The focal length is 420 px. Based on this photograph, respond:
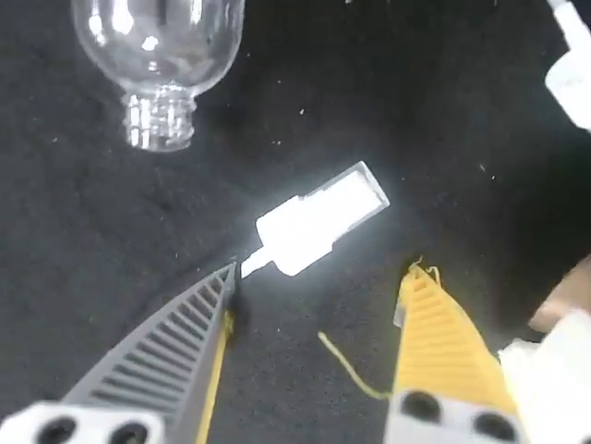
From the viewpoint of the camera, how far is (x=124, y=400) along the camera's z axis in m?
0.081

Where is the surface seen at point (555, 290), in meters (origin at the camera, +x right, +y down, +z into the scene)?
(0.102, 0.028, 0.158)

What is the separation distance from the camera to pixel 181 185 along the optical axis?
157 millimetres

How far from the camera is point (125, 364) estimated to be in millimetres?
89

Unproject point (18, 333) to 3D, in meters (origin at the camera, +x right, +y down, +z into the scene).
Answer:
(-0.120, 0.053, 0.190)

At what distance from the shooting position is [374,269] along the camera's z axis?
0.161 meters

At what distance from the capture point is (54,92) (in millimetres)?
150

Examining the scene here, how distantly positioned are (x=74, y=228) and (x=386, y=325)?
0.429ft

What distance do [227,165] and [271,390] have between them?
0.104 metres

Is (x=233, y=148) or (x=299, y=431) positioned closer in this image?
(x=233, y=148)

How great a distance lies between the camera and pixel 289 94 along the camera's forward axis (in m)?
0.141

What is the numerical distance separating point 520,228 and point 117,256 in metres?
0.153

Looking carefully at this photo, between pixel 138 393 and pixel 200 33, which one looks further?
pixel 200 33

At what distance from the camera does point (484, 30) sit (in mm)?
127

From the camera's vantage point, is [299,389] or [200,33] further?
[299,389]

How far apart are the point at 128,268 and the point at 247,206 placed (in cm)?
5.8

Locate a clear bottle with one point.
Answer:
(162, 55)

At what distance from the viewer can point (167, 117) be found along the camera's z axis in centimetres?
12.8
